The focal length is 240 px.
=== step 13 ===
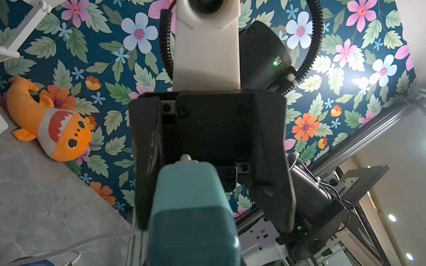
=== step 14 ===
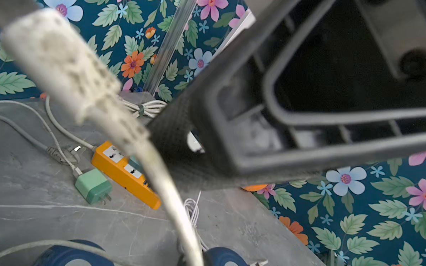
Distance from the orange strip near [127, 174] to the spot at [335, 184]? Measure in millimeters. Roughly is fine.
537

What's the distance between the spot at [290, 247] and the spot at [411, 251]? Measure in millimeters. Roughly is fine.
295

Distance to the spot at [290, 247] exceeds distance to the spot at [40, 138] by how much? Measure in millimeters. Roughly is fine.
178

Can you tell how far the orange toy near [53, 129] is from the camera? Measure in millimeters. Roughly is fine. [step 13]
518

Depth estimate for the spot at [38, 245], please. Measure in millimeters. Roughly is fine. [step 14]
306

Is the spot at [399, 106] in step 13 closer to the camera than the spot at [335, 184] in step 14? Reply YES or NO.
NO

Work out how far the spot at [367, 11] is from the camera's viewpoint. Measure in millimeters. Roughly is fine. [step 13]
700

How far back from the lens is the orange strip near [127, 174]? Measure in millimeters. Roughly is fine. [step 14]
447

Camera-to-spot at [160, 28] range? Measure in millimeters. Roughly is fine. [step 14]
694

